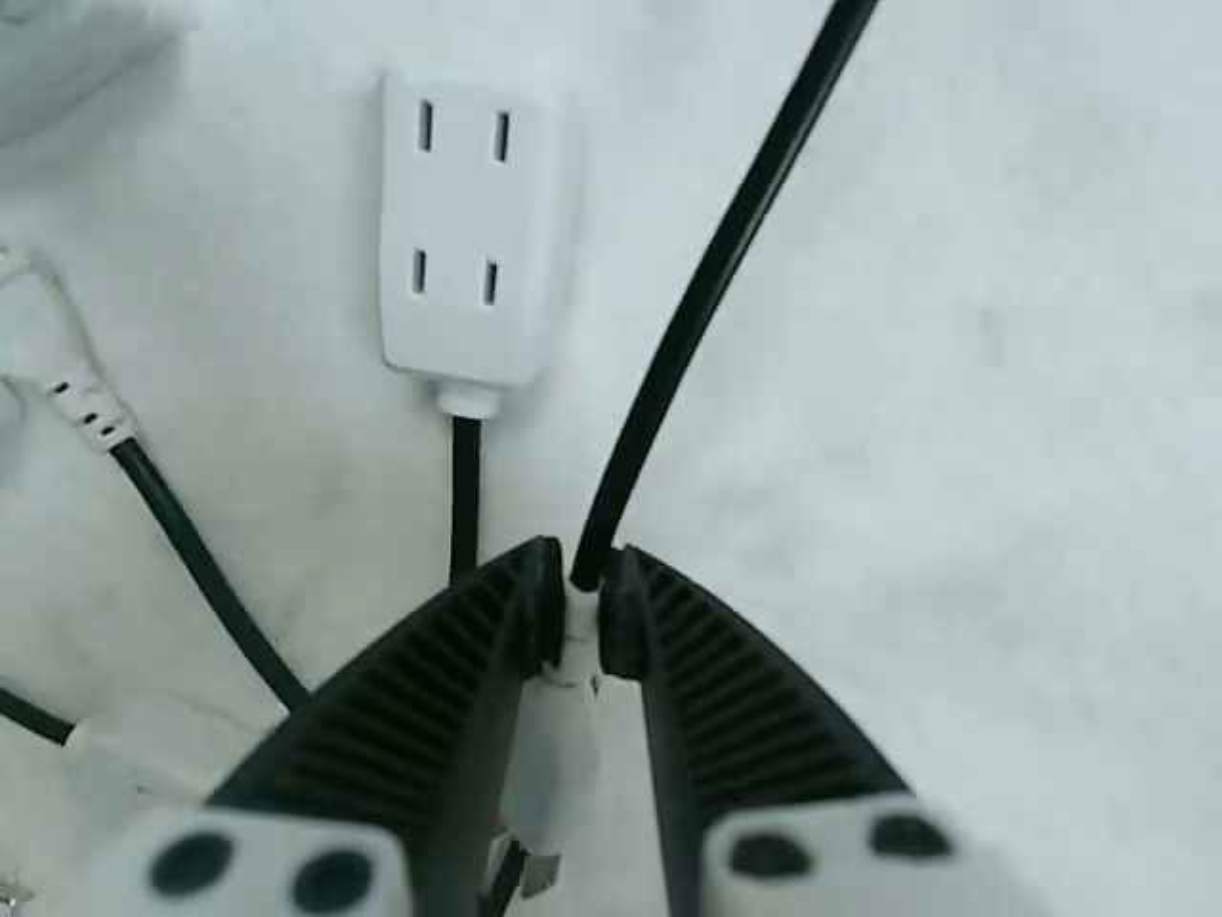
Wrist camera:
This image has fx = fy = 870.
Taking its longest dimension, the white outlet socket measures about 59 millimetres.
The white outlet socket is approximately 34 millimetres in width.
